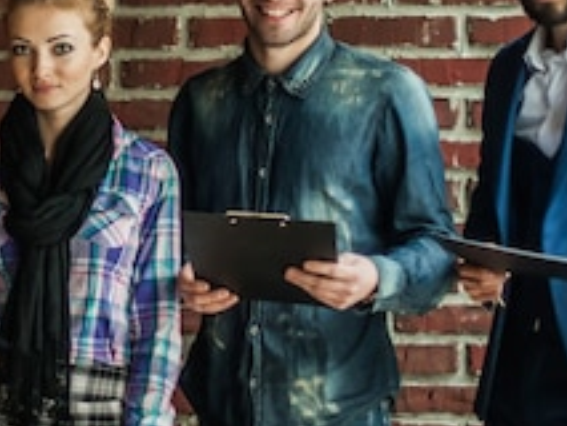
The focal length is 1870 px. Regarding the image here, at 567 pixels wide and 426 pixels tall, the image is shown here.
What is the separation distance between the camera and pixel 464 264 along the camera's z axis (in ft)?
10.5

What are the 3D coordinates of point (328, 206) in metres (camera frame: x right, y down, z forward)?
(0.08, -0.01, 3.25)

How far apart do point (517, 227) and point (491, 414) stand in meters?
0.32

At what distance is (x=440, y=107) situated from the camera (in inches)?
160

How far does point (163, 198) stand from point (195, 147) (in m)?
0.17

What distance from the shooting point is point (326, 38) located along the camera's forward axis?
332cm

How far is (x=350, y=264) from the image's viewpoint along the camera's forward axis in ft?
10.1

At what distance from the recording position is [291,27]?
127 inches

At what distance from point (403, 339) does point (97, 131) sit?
3.81 ft

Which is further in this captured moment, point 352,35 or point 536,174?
point 352,35

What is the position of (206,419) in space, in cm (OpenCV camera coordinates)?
(-14, 36, 331)

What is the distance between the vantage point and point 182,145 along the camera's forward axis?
3.40 meters

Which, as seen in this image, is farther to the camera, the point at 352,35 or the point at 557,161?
the point at 352,35

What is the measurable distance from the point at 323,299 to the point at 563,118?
486 millimetres

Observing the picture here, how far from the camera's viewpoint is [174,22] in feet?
13.3

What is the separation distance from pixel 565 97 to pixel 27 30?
0.90 m

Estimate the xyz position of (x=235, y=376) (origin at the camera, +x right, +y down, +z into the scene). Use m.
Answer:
(-0.08, 0.28, 3.27)

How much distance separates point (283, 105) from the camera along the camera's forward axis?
3.27 metres

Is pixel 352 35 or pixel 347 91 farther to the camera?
pixel 352 35

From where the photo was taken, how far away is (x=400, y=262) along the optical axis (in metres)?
3.17

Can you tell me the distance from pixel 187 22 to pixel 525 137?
44.3 inches
